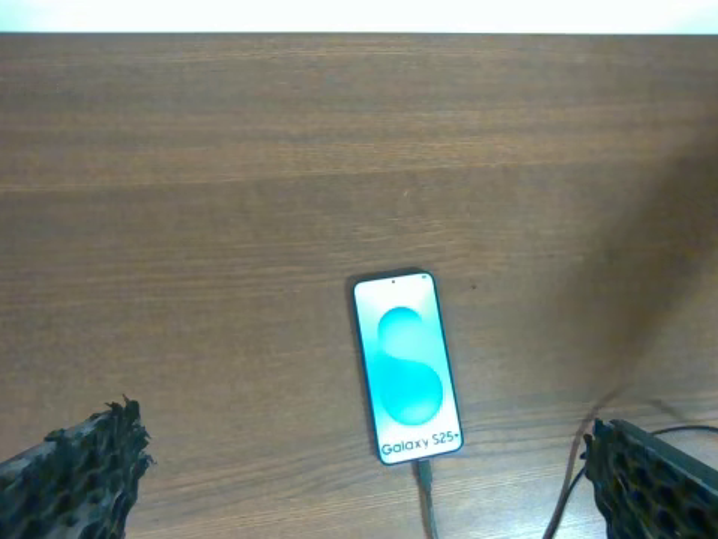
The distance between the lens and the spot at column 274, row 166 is 18 in.
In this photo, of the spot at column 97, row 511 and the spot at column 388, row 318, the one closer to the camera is the spot at column 97, row 511.
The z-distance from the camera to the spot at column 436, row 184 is 18 in.
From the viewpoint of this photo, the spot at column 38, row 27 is 17 in away.
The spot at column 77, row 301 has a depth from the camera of 16 in.
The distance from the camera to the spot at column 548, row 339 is 18 in.
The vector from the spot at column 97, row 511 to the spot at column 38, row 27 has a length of 19 in.
